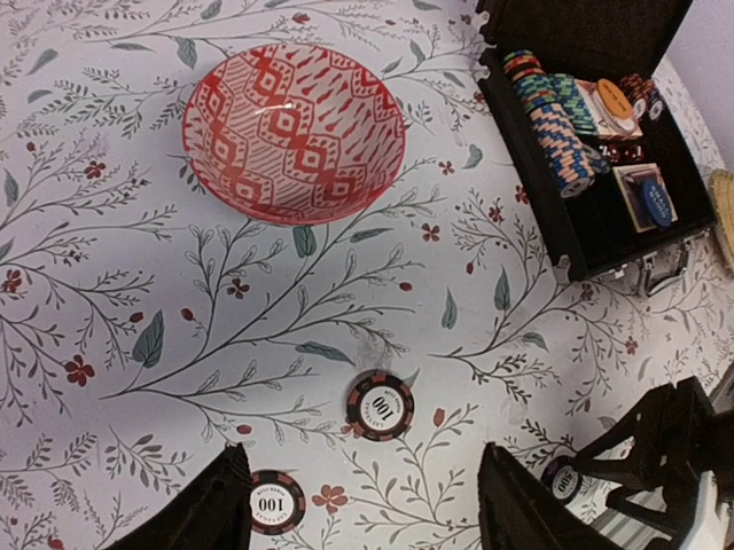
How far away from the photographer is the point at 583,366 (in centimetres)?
26.6

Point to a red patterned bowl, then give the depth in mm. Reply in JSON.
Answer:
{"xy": [295, 132], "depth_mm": 237}

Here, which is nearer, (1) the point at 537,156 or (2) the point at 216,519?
(2) the point at 216,519

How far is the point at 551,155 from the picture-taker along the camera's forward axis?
266mm

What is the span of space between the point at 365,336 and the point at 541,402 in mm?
140

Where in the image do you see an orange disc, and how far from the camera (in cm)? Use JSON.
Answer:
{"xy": [616, 101], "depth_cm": 31.0}

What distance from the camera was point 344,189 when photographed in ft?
0.742

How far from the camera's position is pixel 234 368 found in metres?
0.205

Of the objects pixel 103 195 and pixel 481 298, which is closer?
pixel 103 195

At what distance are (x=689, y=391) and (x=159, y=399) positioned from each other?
30.7 centimetres

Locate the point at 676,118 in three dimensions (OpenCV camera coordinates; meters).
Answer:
(0.468, -0.226, 0.425)

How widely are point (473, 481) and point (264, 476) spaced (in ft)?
0.434

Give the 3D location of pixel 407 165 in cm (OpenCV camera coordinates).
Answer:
(3.1, -7.3, 26.6)

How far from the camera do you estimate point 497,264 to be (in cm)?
26.6

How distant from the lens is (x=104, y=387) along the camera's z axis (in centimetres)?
18.1

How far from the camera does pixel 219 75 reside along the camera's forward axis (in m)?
0.188

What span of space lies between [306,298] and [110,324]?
11.8 centimetres

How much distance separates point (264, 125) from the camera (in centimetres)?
23.0

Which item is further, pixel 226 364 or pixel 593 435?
pixel 593 435
